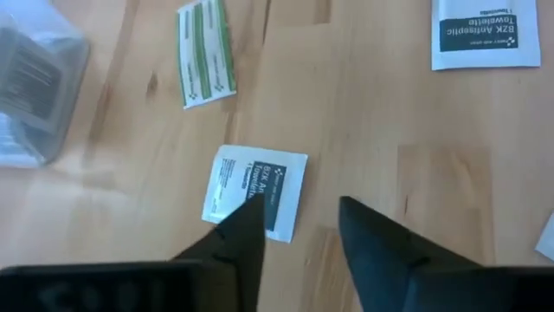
> Is the point at (319, 281) set back farther from the camera than the point at (117, 208)? Answer yes or no.
no
> How much greater is the camera distance to the point at (398, 137) than to the point at (393, 253)?
8.6 cm
> How far away from the viewer does the point at (173, 183) sit?
18.1 cm
